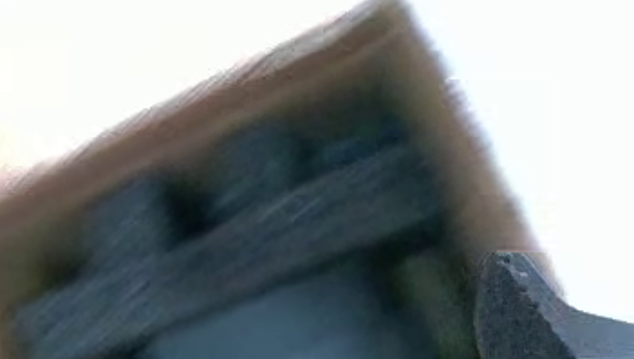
> Who's closer to the camera, the point at (103, 276) or the point at (152, 354)?
the point at (103, 276)
> Give me the range from the camera to the foam located at (248, 240). Give it in inches.
16.1 inches
> Q: distance between the point at (103, 276) and the foam located at (248, 240)? Give it in inches.
3.3 inches
> Can you tell how far the point at (351, 156) is from the camera? Give it in inches.
16.2 inches
> Give me the range from the camera to the point at (217, 179). Give it in inches.
16.5 inches
